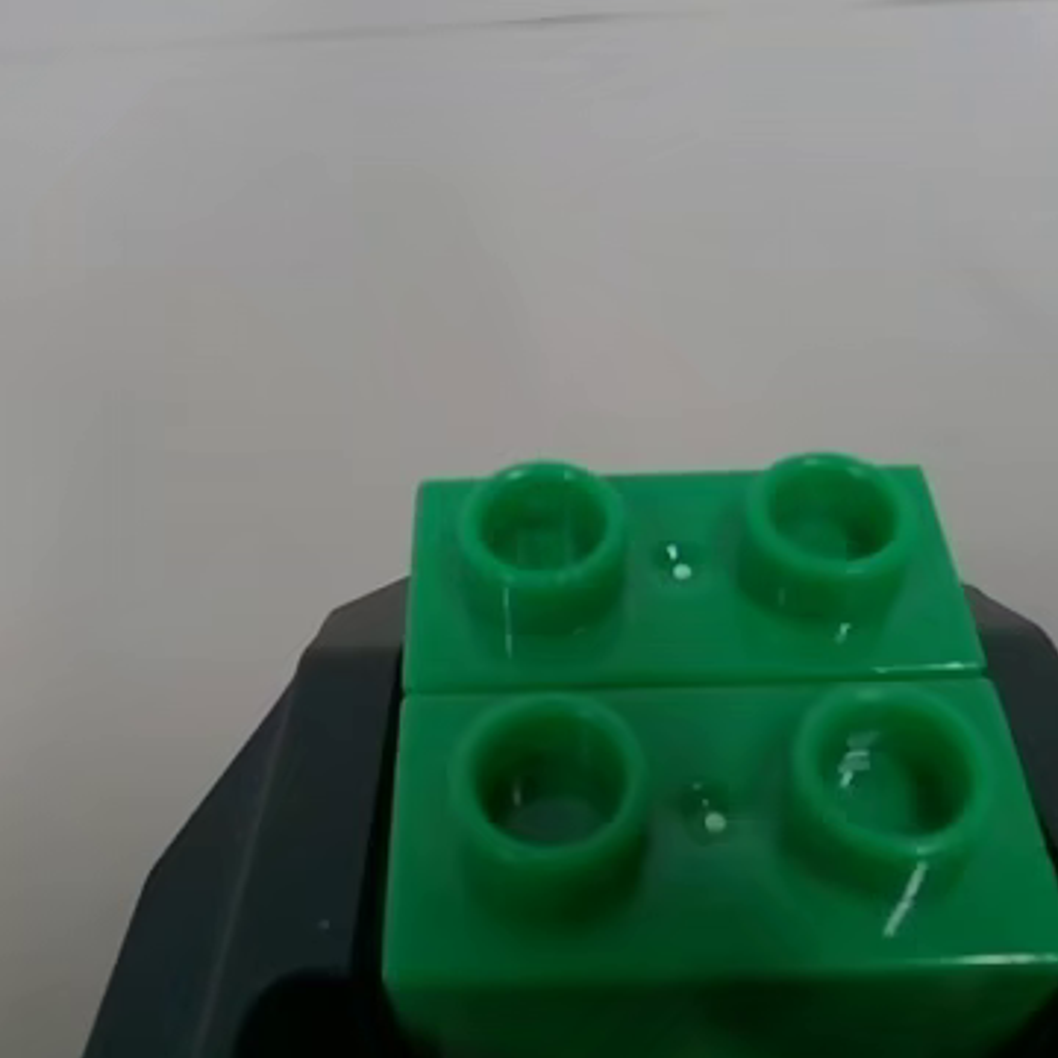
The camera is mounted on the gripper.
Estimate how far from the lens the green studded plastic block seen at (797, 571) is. Roughly 6.8 centimeters
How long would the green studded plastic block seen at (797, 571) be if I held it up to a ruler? Roughly 3.4 centimeters
